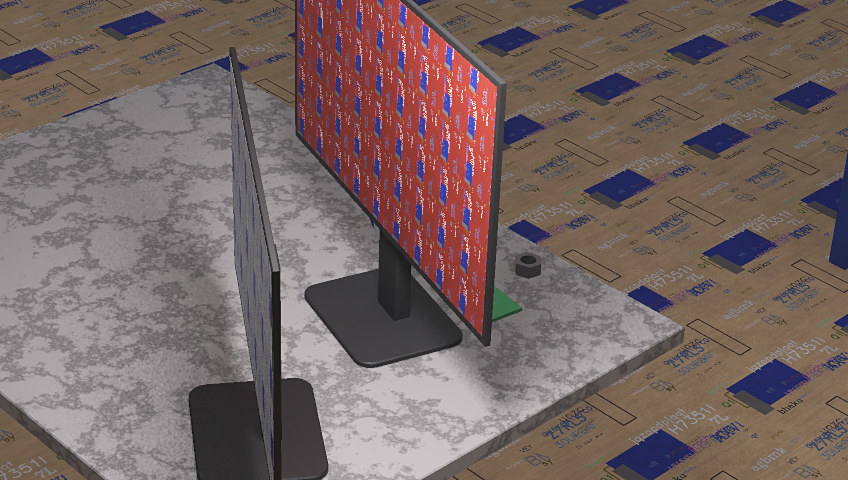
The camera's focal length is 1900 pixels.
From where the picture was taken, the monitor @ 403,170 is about 2.58m away.
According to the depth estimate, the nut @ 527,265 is 2.87m from the camera.
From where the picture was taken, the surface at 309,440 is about 2.51m away.
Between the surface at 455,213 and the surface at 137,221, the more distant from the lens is the surface at 137,221.
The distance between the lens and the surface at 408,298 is 2.74m.
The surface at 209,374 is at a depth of 2.64m.
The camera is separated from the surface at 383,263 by 2.74m.
